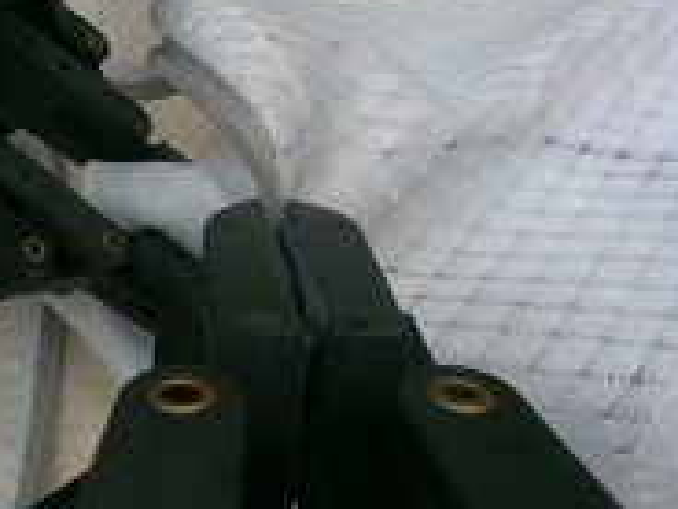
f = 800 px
Depth check: which is nearer the camera, the surface at column 421, row 16 or the surface at column 451, row 197?
[A] the surface at column 451, row 197
[B] the surface at column 421, row 16
A
Where along the depth axis is the surface at column 480, row 459, counting from the camera?
[A] 25 inches
[B] 3 inches
[C] 12 inches
[D] 6 inches
B
Depth to the surface at column 425, row 433, please.
[A] 3 inches
[B] 4 inches
[C] 8 inches
[D] 6 inches
A
distance camera the surface at column 587, row 426
[A] 14 inches
[B] 8 inches
B
Tell me how far into the scene the surface at column 82, row 326 sits, measured from the camera.
[A] 2 inches
[B] 3 inches
[C] 8 inches
[D] 5 inches
C
How much distance separates the camera from the surface at column 499, row 322?
[A] 26 inches
[B] 15 inches
[C] 8 inches
C
